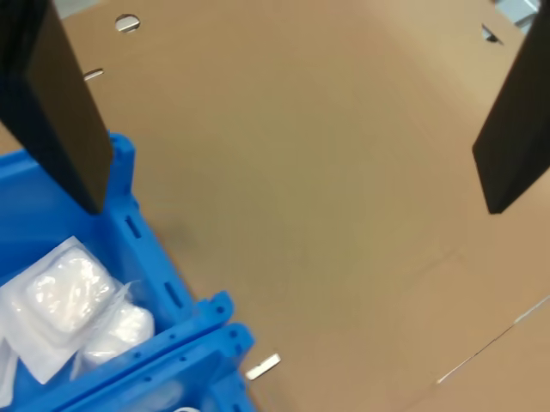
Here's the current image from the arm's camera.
The camera depth at the point at (x=91, y=380) is 257 mm.
From the viewpoint of this photo, the blue bin seen at (x=185, y=343) is 284 mm away.
In camera coordinates, the point at (x=338, y=94) has a depth of 509 mm.
In the real scene, the point at (x=338, y=94) and the blue bin seen at (x=185, y=343) are separated by 307 mm, point to point.
From the point at (x=334, y=291) to the point at (x=198, y=215) it is 129 mm.
The distance between the lens and the point at (x=334, y=291) is 423 mm.
The segment joining the point at (x=154, y=143) and the point at (x=91, y=380) has a length of 256 mm.
